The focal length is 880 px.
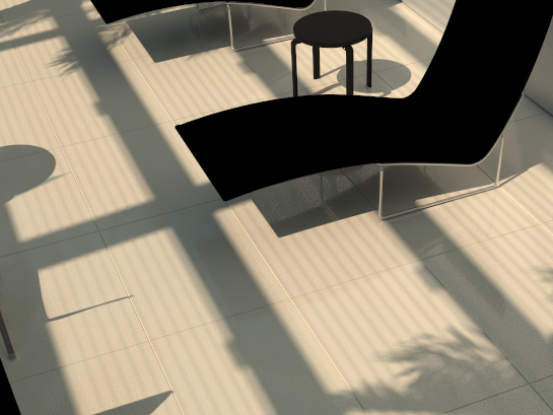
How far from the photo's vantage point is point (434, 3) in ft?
25.6

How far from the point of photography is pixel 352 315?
4.81 metres

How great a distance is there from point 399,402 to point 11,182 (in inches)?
128

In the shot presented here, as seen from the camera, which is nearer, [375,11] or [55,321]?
[55,321]

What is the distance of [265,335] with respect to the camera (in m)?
4.72

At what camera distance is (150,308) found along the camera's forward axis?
16.3 ft

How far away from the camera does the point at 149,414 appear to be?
14.0 ft

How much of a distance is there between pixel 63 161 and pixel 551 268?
3362mm

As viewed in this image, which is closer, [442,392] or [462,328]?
[442,392]

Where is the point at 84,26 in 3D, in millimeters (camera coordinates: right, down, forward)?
(-1660, -1518, 8237)

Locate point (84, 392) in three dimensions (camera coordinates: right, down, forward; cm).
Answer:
(-98, 93, 443)

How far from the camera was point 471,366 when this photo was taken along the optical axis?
4.42 m

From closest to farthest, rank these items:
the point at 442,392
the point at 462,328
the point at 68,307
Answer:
1. the point at 442,392
2. the point at 462,328
3. the point at 68,307

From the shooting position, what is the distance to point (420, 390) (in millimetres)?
4303

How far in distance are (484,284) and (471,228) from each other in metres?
0.54

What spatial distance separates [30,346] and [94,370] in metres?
0.43

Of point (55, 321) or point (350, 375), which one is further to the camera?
point (55, 321)

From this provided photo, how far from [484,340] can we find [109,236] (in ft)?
7.85

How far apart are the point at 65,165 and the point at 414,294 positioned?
271 centimetres

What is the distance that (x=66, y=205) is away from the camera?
5.89 metres

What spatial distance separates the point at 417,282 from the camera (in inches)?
198

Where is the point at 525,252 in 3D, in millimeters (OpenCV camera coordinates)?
(1449, 257, 5198)

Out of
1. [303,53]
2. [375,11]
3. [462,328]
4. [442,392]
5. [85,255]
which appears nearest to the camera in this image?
[442,392]
